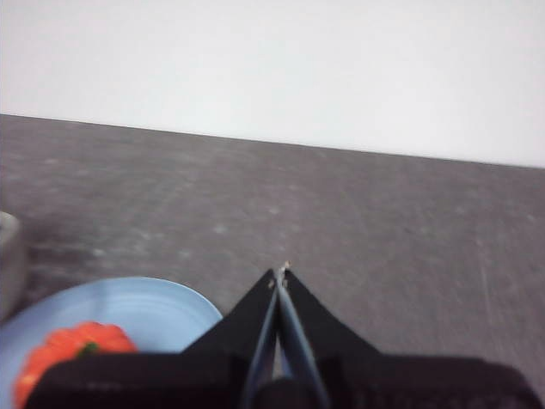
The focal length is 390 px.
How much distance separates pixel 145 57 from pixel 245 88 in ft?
0.652

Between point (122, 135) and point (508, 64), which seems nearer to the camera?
point (508, 64)

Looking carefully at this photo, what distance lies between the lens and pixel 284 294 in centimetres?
10.8

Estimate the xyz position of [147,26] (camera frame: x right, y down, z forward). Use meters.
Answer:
(-0.229, -0.327, 0.717)

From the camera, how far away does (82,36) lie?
0.746 m

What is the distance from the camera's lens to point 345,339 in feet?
0.275

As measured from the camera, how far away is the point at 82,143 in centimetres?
73.0

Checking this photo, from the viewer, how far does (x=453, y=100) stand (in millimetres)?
683

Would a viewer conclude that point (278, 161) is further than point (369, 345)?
Yes

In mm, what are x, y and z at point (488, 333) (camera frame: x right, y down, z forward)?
(204, 122, 364)

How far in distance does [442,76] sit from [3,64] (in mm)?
857

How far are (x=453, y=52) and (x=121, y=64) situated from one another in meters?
0.606

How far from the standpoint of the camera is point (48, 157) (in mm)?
671

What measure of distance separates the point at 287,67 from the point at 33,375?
610mm

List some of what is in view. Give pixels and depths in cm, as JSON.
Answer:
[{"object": "plate", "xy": [147, 303], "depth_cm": 37.4}, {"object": "pumpkin", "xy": [70, 351], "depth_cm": 26.8}]

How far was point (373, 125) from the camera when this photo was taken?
2.401 feet

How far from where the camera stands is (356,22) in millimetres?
653

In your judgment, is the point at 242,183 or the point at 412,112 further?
the point at 412,112
